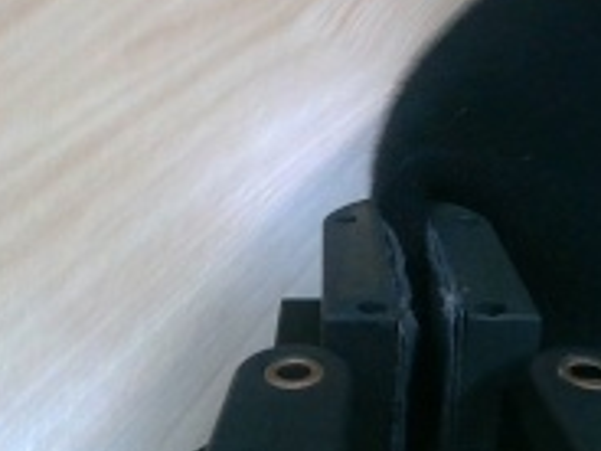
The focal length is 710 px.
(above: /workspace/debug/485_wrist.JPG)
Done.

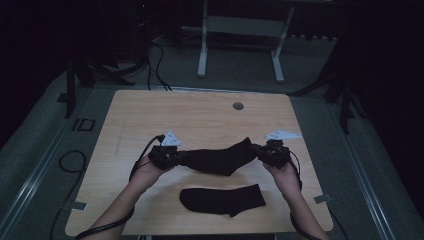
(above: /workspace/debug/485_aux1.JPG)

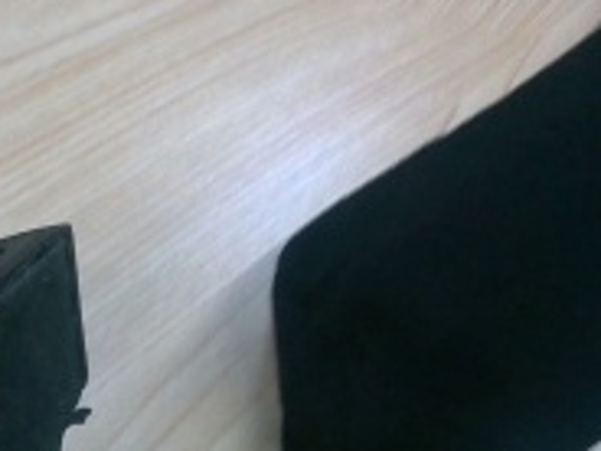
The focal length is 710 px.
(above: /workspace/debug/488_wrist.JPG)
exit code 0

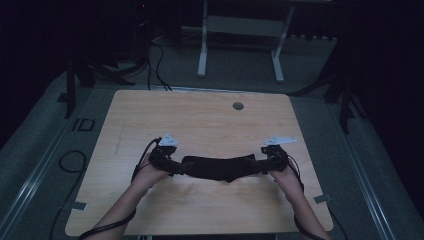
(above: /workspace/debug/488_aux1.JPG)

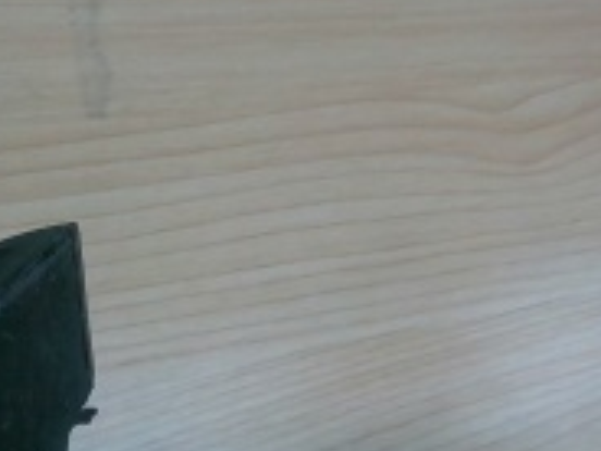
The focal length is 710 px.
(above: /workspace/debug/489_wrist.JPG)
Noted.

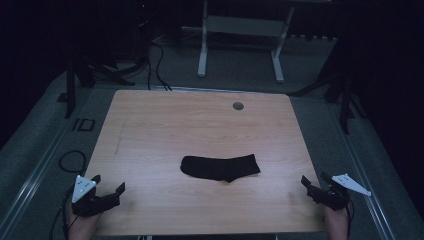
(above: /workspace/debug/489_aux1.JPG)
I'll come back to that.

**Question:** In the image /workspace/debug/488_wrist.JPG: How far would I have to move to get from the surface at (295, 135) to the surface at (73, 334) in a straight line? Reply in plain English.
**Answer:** Roughly 10.3 centimetres in a straight line.

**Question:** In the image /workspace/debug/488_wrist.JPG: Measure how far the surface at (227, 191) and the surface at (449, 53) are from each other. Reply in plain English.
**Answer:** Straight line: 8.1 centimetres.

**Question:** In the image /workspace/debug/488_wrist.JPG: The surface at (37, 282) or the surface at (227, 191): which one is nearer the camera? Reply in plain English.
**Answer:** The surface at (37, 282) is nearer.

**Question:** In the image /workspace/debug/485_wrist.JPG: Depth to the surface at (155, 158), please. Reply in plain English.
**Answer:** 21.8 centimetres or so.

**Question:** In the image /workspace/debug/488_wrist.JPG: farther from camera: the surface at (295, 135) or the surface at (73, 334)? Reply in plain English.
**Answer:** Looks like the surface at (295, 135).

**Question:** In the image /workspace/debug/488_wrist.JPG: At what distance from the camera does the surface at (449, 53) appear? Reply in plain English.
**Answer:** About 20.7 centimetres from the camera.

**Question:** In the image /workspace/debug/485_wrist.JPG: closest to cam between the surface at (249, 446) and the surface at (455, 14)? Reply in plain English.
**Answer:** The closer one is the surface at (249, 446).

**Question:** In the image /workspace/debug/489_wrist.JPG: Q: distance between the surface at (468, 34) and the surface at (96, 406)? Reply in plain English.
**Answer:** About 18.4 centimetres, straight-line.

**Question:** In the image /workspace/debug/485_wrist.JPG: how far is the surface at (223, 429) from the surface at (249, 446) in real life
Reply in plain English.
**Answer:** Around 0.4 centimetres, point to point.

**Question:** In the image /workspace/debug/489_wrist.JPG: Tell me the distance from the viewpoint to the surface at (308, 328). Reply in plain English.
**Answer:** Approximately 15.9 centimetres.

